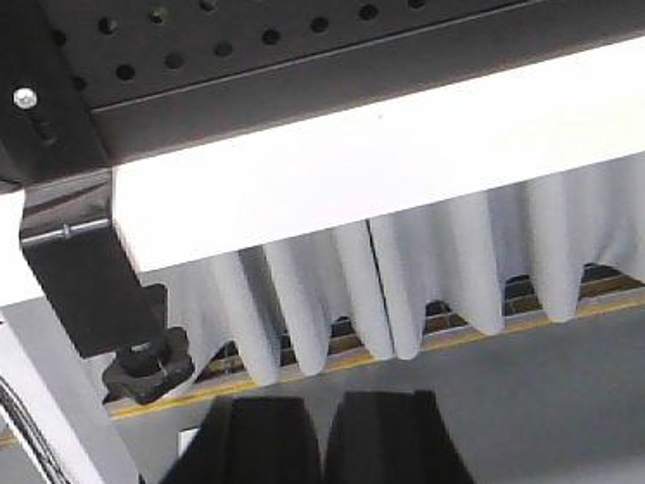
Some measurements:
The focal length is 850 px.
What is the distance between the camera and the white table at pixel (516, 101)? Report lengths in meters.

0.29

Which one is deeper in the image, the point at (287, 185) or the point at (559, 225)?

point at (559, 225)

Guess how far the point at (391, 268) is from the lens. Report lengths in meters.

1.22

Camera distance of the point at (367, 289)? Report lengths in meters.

1.25

